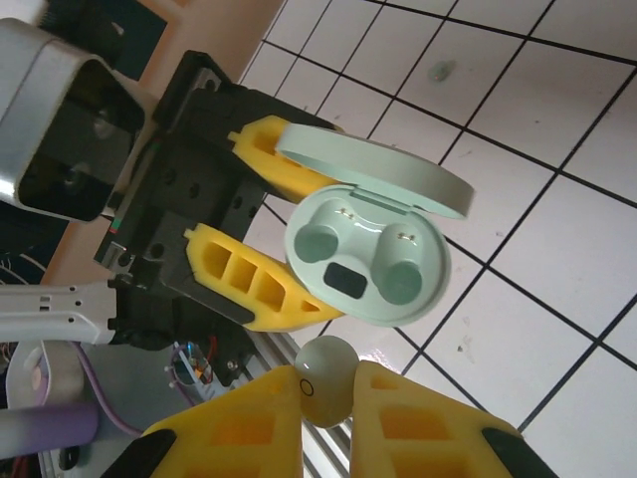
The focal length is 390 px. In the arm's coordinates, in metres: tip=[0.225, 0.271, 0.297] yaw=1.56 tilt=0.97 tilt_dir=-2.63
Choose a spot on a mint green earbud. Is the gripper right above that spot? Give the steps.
Mint green earbud: at (328, 380)
Where the gripper would land: (537, 378)
Error right in the image: about 0.007 m (measured in the arm's xy plane; from this camera angle, the point appears left of the landing spot)
Error up in the image: about 0.002 m
Image right, in the arm's axes = (cos(yaw), sin(yaw)) = (cos(1.56), sin(1.56)) = (0.011, 1.000)
Image up, in the arm's axes = (-sin(yaw), cos(yaw)) = (-1.000, 0.011)
Move = error right * image right + error up * image up = 0.007 * (0.011, 1.000) + 0.002 * (-1.000, 0.011) = (-0.002, 0.007) m
Target = tip + move = (0.225, 0.271) + (-0.002, 0.007) = (0.223, 0.278) m
Length of the move = sqrt((-0.002)^2 + 0.007^2) = 0.007 m
Lined up (within 0.02 m)? 0.007 < 0.02, so yes
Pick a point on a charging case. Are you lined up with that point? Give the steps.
Charging case: at (367, 257)
Where the gripper would land: (537, 378)
Error right in the image: about -0.001 m
Error up in the image: about 0.040 m
Image right, in the arm's axes = (cos(yaw), sin(yaw)) = (cos(1.56), sin(1.56)) = (0.011, 1.000)
Image up, in the arm's axes = (-sin(yaw), cos(yaw)) = (-1.000, 0.011)
Move = error right * image right + error up * image up = -0.001 * (0.011, 1.000) + 0.040 * (-1.000, 0.011) = (-0.040, -0.001) m
Target = tip + move = (0.225, 0.271) + (-0.040, -0.001) = (0.185, 0.270) m
Length of the move = sqrt((-0.040)^2 + (-0.001)^2) = 0.040 m
Lined up (within 0.02 m)? 0.040 >= 0.02, so no
